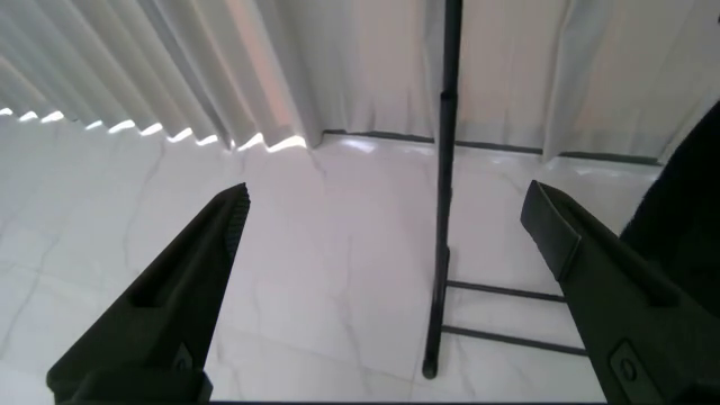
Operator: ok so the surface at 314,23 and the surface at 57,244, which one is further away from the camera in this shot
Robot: The surface at 57,244 is further away.
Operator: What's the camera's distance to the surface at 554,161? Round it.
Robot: Roughly 1.4 metres.
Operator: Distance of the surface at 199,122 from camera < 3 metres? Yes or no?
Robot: yes
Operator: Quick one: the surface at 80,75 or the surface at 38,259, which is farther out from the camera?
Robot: The more distant is the surface at 80,75.
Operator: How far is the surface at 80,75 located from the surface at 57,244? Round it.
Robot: ~0.8 metres
